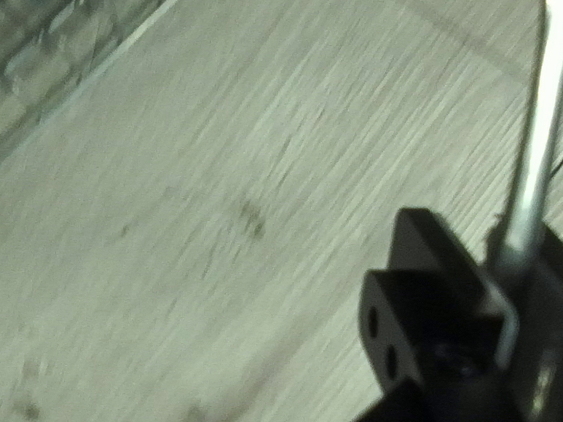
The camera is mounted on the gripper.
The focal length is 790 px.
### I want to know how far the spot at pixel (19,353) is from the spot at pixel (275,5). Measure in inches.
8.1

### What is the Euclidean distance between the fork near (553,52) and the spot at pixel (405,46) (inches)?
9.4

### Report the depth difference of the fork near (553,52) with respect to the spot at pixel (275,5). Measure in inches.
-9.1

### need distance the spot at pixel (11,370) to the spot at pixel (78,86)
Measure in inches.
5.5

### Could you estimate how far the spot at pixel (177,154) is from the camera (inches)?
14.7

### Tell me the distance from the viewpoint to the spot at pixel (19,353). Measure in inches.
13.8

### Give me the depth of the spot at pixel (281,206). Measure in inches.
14.8

